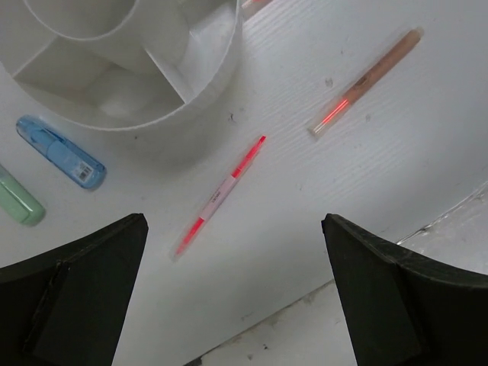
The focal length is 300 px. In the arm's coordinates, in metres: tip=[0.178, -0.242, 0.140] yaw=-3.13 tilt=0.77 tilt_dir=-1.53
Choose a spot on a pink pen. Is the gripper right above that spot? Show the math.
Pink pen: pixel (229, 183)
Where the gripper would land: (243, 188)
Offset right in the picture ≈ -0.012 m
Offset up in the picture ≈ 0.005 m
Picture right, in the arm's axes = (cos(yaw), sin(yaw)) = (cos(-3.13), sin(-3.13)) = (-1.000, -0.012)
Picture up, in the arm's axes = (-sin(yaw), cos(yaw)) = (0.012, -1.000)
Move = offset right × picture right + offset up × picture up = -0.012 × (-1.000, -0.012) + 0.005 × (0.012, -1.000) = (0.012, -0.005) m
Target = tip + move = (0.178, -0.242) + (0.012, -0.005) = (0.190, -0.247) m
Length of the move = √(0.012² + (-0.005)²) = 0.013 m
Lined up (within 0.02 m)? 0.013 < 0.02, so yes
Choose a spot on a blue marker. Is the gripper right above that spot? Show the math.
Blue marker: pixel (75, 163)
Where the gripper would land: (243, 188)
Offset right in the picture ≈ -0.147 m
Offset up in the picture ≈ 0.025 m
Picture right, in the arm's axes = (cos(yaw), sin(yaw)) = (cos(-3.13), sin(-3.13)) = (-1.000, -0.012)
Picture up, in the arm's axes = (-sin(yaw), cos(yaw)) = (0.012, -1.000)
Move = offset right × picture right + offset up × picture up = -0.147 × (-1.000, -0.012) + 0.025 × (0.012, -1.000) = (0.147, -0.023) m
Target = tip + move = (0.178, -0.242) + (0.147, -0.023) = (0.325, -0.265) m
Length of the move = √(0.147² + (-0.023)²) = 0.149 m
Lined up (within 0.02 m)? 0.149 ≥ 0.02, so no
